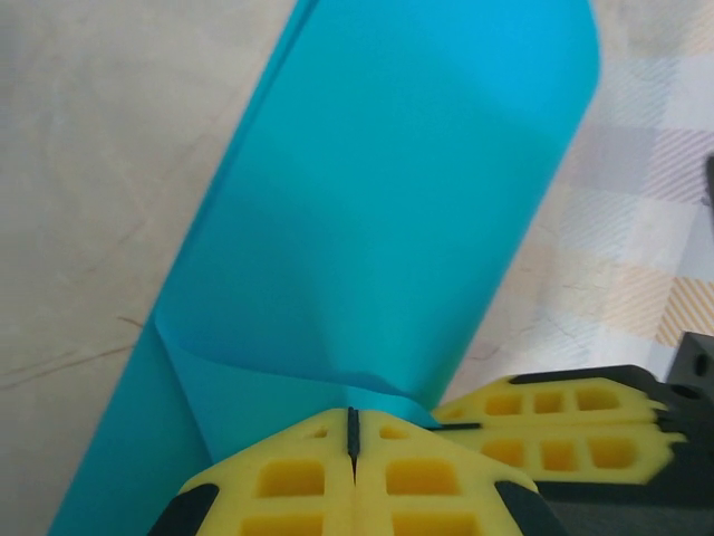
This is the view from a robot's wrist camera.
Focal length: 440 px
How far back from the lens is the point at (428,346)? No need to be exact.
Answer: 124 millimetres
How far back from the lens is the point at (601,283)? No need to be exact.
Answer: 251 millimetres
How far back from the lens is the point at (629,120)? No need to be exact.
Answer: 205 millimetres
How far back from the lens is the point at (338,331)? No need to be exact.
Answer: 94 millimetres
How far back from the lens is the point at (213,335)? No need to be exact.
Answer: 72 millimetres
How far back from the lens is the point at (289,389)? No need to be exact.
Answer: 87 millimetres
